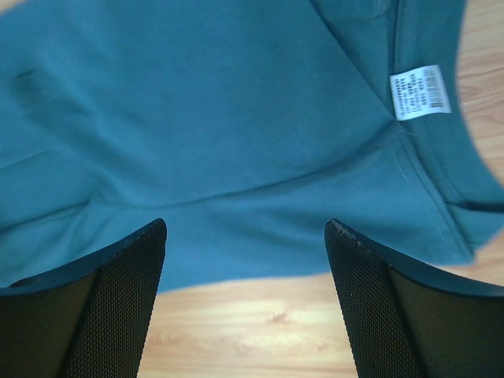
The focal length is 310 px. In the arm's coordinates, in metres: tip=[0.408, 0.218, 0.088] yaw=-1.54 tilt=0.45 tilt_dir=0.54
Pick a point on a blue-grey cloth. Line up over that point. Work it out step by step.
Blue-grey cloth: pixel (235, 121)
Going straight down, the gripper lands at: (268, 176)
Error right in the image: about -0.022 m
Error up in the image: about 0.036 m
Image right, in the arm's axes = (cos(yaw), sin(yaw)) = (cos(-1.54), sin(-1.54)) = (0.031, -1.000)
Image up, in the arm's axes = (-sin(yaw), cos(yaw)) = (1.000, 0.031)
Move = error right * image right + error up * image up = -0.022 * (0.031, -1.000) + 0.036 * (1.000, 0.031) = (0.035, 0.023) m
Goal = tip + move = (0.408, 0.218) + (0.035, 0.023) = (0.443, 0.241) m
Length of the move = sqrt(0.035^2 + 0.023^2) = 0.042 m
Lined up before moving (within 0.02 m)? 0.042 >= 0.02, so no
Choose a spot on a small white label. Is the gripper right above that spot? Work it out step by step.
Small white label: pixel (419, 90)
Going straight down, the gripper lands at: (268, 176)
Error right in the image: about 0.081 m
Error up in the image: about 0.059 m
Image right, in the arm's axes = (cos(yaw), sin(yaw)) = (cos(-1.54), sin(-1.54)) = (0.031, -1.000)
Image up, in the arm's axes = (-sin(yaw), cos(yaw)) = (1.000, 0.031)
Move = error right * image right + error up * image up = 0.081 * (0.031, -1.000) + 0.059 * (1.000, 0.031) = (0.062, -0.079) m
Goal = tip + move = (0.408, 0.218) + (0.062, -0.079) = (0.470, 0.139) m
Length of the move = sqrt(0.062^2 + (-0.079)^2) = 0.100 m
Lined up (within 0.02 m)? 0.100 >= 0.02, so no
